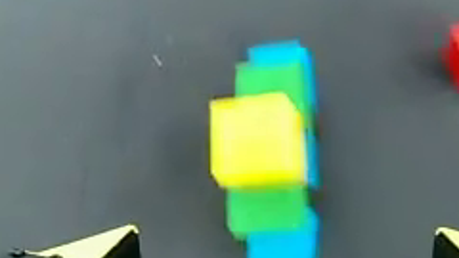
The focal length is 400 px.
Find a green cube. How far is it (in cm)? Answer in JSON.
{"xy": [259, 211], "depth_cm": 16.8}
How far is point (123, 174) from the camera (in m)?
0.253
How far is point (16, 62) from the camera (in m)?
0.308
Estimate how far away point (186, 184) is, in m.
0.242
